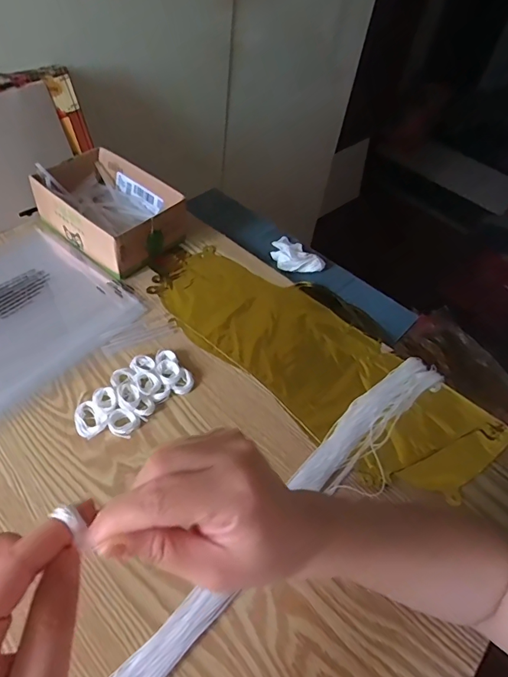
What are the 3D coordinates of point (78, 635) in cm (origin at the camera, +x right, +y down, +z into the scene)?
(-13.1, 21.9, 32.9)

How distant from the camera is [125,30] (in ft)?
2.444

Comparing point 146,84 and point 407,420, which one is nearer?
point 407,420

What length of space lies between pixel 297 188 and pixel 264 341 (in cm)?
107.2

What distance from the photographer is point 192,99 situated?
2.887 ft

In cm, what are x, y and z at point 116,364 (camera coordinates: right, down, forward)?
(-15.4, 2.8, 48.2)

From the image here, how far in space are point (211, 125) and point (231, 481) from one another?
0.916 metres

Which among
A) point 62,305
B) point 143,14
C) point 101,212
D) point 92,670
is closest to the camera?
point 92,670

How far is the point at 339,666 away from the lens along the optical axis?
343 mm

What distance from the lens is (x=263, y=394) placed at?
1.582ft

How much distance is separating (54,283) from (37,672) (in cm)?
45.9

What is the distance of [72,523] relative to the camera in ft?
0.636

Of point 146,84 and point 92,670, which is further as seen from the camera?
point 146,84

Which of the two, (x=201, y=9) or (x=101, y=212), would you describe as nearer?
(x=101, y=212)

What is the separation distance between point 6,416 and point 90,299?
171 millimetres

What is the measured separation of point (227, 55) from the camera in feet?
2.747

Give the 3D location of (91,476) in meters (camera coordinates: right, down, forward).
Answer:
(-0.150, 0.127, 0.403)

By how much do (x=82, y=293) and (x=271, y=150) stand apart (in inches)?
40.97

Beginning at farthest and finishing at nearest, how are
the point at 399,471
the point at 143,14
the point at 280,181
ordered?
1. the point at 280,181
2. the point at 143,14
3. the point at 399,471

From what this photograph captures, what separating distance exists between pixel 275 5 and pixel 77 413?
3.992 feet

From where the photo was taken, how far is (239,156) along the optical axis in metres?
1.416

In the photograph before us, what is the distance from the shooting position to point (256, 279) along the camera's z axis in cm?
58.3

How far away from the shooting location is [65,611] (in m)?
0.181
